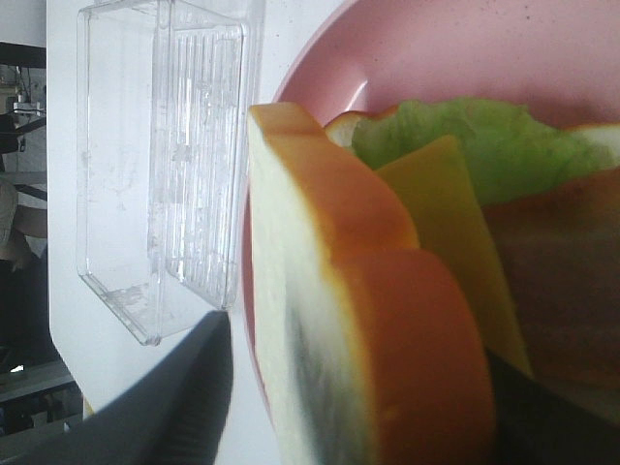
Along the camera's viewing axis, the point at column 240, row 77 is 26.6 cm out.
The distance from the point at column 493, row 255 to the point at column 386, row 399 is 6.6 cm.
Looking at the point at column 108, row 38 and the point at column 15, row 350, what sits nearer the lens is the point at column 108, row 38.
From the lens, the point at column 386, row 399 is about 6.4 cm away.
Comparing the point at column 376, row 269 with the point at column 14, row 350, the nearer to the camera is the point at column 376, row 269.
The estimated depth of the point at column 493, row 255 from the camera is 11.8 cm.
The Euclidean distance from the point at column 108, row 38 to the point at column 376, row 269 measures 32.4 cm.
